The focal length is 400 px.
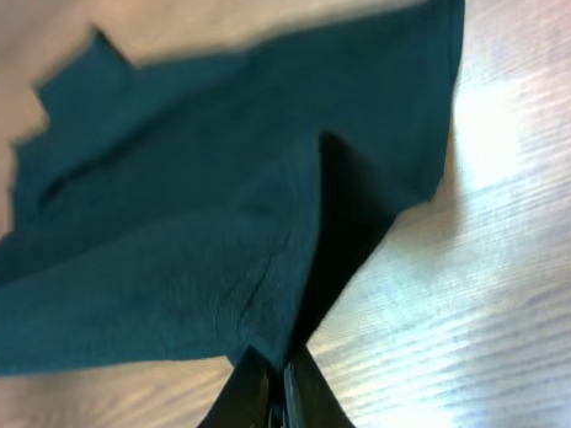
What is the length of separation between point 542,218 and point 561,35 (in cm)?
14.2

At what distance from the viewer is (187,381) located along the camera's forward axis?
45.5 cm

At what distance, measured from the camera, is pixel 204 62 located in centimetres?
44.5

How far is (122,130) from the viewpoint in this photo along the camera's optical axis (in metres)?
0.480

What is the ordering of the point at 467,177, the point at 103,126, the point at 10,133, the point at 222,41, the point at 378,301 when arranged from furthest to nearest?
1. the point at 10,133
2. the point at 103,126
3. the point at 222,41
4. the point at 378,301
5. the point at 467,177

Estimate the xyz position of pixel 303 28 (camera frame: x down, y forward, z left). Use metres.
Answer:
(-0.186, 0.400, -0.018)

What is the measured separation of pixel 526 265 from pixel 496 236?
30mm

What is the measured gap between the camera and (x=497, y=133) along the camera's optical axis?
0.328 metres

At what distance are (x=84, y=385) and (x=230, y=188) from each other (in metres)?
0.358

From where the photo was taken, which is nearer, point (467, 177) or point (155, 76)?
point (467, 177)

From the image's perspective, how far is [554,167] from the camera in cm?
31.2

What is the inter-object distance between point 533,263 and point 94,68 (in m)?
0.544

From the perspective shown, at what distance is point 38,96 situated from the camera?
57.2 centimetres

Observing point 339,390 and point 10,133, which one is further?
point 10,133

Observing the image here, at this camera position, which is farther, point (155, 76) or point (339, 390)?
point (155, 76)

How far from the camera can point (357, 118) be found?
0.367 meters

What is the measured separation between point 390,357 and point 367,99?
235 mm

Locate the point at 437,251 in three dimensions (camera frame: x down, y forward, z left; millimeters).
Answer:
(32, 346, -131)

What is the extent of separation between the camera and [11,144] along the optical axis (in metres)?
0.599

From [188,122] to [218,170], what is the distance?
2.96 inches

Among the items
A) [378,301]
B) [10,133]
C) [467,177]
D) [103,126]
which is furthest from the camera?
[10,133]

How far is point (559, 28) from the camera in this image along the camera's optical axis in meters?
0.311

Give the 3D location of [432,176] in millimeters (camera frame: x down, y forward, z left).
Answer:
(-32, 347, -126)
